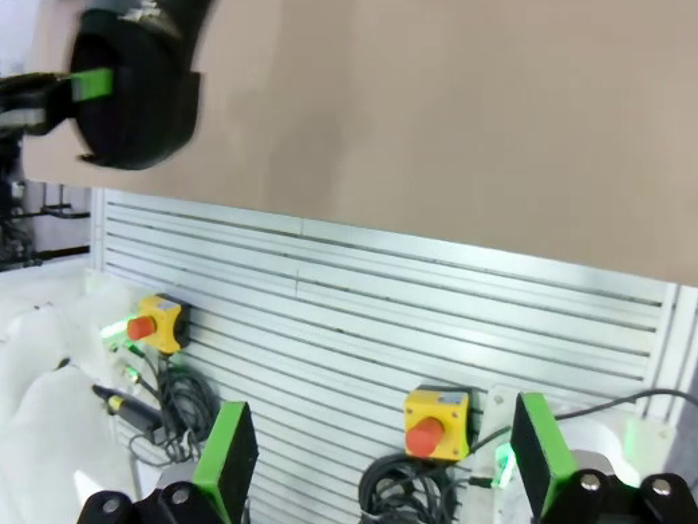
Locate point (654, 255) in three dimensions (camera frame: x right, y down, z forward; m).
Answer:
(0.253, -0.006, 0.352)

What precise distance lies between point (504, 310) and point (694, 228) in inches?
10.27

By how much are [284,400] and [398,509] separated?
242 mm

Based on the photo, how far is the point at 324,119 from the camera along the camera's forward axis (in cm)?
47.8

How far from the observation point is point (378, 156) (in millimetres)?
458

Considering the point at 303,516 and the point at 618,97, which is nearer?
the point at 618,97

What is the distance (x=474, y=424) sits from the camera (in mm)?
585

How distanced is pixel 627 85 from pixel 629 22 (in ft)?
0.188

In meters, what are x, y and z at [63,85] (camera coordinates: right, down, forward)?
(-0.186, -0.114, 0.265)

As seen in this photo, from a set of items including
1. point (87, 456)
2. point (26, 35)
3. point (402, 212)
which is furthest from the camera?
point (26, 35)

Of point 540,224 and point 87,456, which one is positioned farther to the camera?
point 87,456

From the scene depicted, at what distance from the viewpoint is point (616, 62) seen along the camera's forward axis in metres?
0.341

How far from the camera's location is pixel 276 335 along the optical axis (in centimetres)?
72.2

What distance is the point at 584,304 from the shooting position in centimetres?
51.0

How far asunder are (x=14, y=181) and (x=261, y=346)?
9.463 feet

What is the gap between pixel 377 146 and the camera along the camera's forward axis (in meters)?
0.456

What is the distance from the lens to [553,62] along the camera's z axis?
0.367m

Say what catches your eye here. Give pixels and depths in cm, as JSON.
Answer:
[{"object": "table", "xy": [484, 99], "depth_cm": 40.2}]
